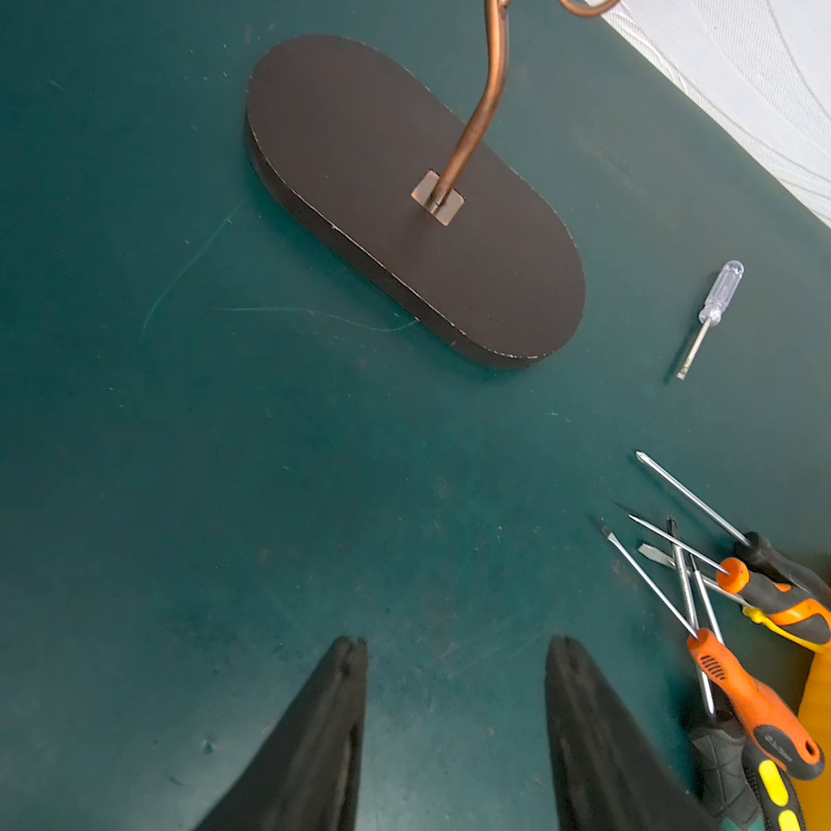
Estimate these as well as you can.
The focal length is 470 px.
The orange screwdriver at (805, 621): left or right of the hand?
right
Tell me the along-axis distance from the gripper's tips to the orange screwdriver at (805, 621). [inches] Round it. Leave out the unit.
5
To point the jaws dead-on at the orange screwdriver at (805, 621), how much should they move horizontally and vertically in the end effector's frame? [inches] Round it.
right 8, down 6
